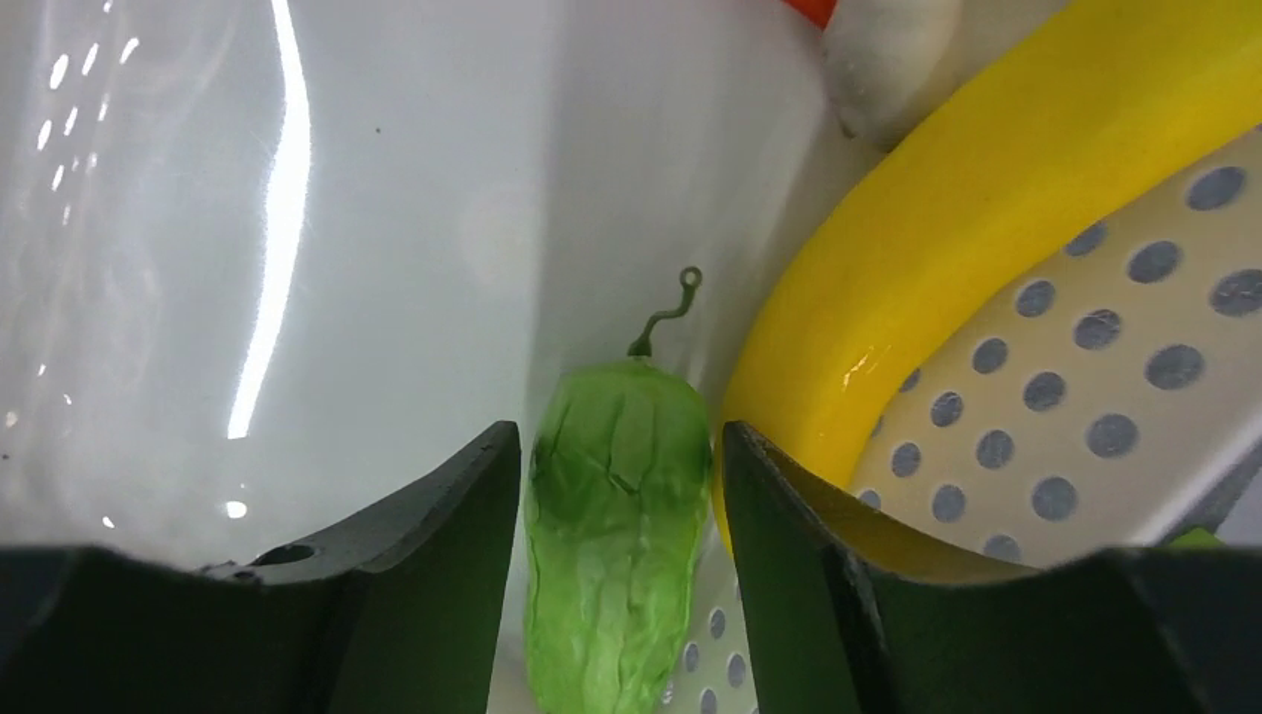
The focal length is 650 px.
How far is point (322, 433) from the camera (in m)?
0.159
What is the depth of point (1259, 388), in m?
0.099
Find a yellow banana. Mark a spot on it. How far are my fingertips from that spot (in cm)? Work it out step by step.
Where the fingertips would meet: at (621, 431), depth ≈ 15.0 cm
Yellow banana: at (1124, 89), depth ≈ 10.8 cm
Forward = object depth - fingertip depth = 10.8 - 15.0 = -4.2 cm
Right of the fingertips ≈ 8.6 cm
Down from the fingertips ≈ -6.2 cm
Straight-line distance = √(forward² + right² + down²) = √((-4.2)² + 8.6² + (-6.2)²) = 11.4 cm
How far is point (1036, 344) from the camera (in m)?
0.132
